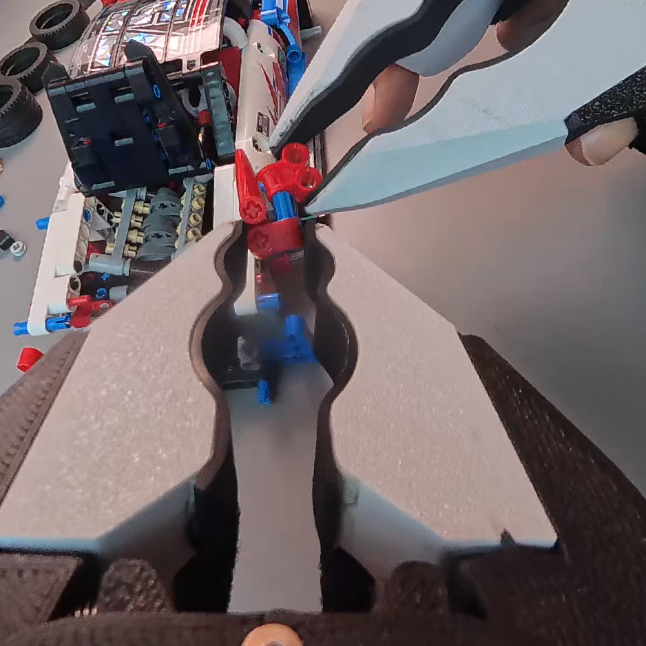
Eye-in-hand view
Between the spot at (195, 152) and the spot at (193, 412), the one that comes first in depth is the spot at (193, 412).
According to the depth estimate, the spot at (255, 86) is 23.0 cm from the camera.
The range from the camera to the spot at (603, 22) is 11.8 cm.
